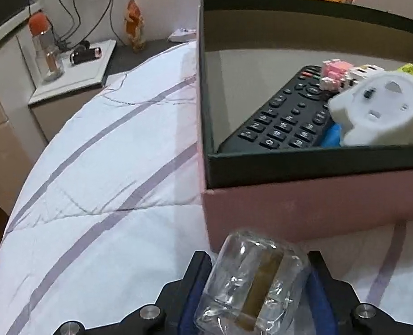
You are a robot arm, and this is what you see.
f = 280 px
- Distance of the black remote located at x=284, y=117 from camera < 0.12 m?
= no
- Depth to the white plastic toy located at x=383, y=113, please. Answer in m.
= 0.099
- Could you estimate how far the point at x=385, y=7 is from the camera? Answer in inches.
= 42.4
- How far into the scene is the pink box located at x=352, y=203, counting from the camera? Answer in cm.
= 9.9
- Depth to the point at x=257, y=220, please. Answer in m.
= 0.104
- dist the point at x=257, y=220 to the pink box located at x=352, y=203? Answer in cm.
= 3.9
